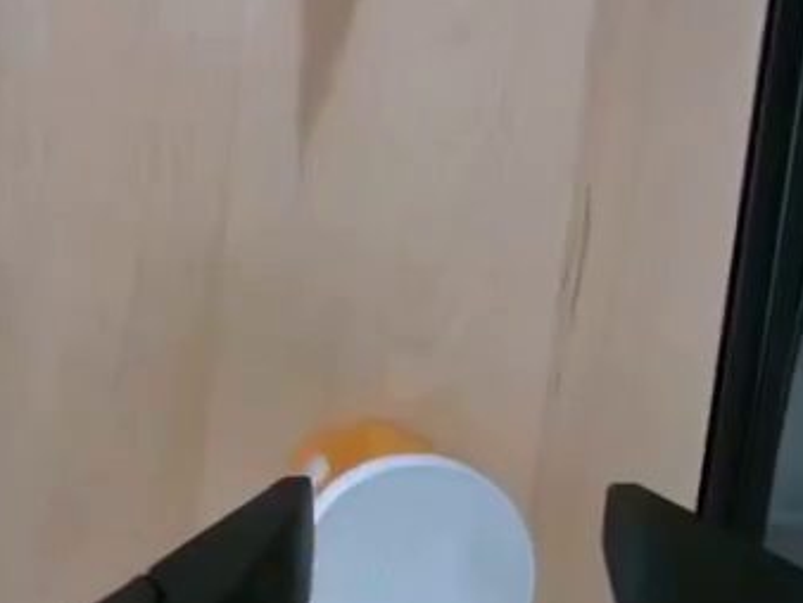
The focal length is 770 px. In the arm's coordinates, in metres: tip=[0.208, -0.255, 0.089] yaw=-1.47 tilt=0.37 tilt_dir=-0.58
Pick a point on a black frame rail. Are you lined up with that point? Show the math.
Black frame rail: at (751, 238)
Spot straight below the gripper: (418, 486)
Gap right in the image ≈ 0.112 m
Gap up in the image ≈ 0.055 m
Image right, in the arm's axes = (cos(yaw), sin(yaw)) = (cos(-1.47), sin(-1.47)) = (0.101, -0.995)
Image up, in the arm's axes = (-sin(yaw), cos(yaw)) = (0.995, 0.101)
Move = gap right · image right + gap up · image up = 0.112 · (0.101, -0.995) + 0.055 · (0.995, 0.101) = (0.066, -0.106) m
New position = tip + move = (0.208, -0.255) + (0.066, -0.106) = (0.274, -0.361) m
Distance to move = √(0.066² + (-0.106)²) = 0.125 m
Lined up (within 0.02 m)? 0.125 ≥ 0.02, so no
